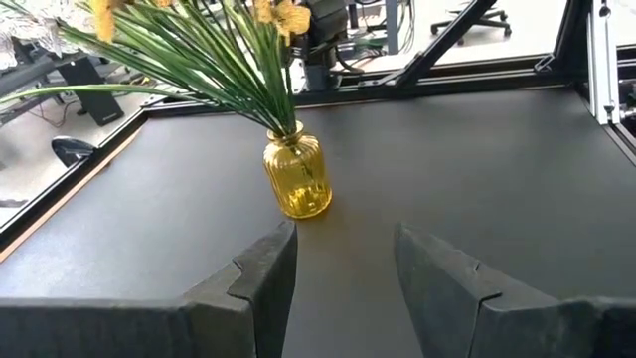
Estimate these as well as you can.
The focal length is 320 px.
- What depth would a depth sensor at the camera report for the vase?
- about 12.0 inches
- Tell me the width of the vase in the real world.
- about 2.2 inches
